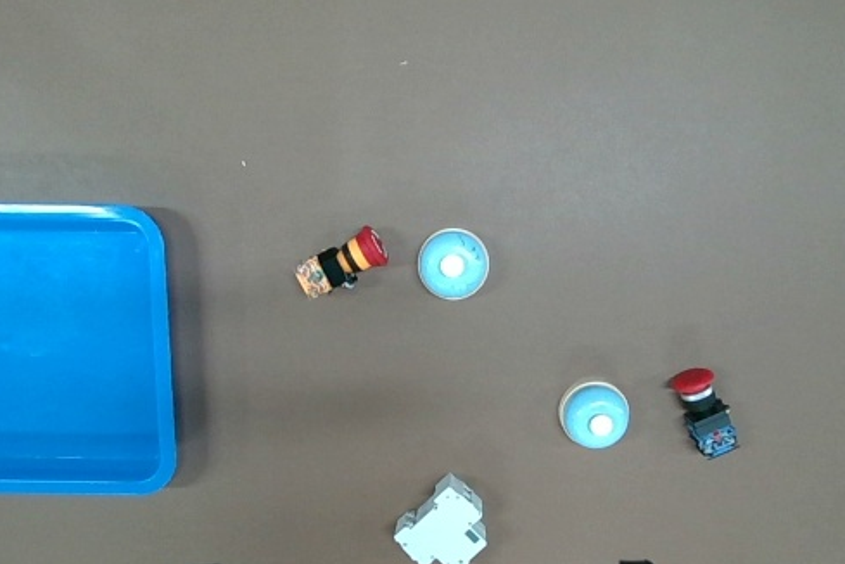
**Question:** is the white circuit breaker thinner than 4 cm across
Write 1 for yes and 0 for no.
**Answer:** 0

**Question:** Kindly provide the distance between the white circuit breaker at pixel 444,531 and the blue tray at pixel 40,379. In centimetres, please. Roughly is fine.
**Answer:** 41 cm

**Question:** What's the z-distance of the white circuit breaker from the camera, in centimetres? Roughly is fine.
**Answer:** 61 cm

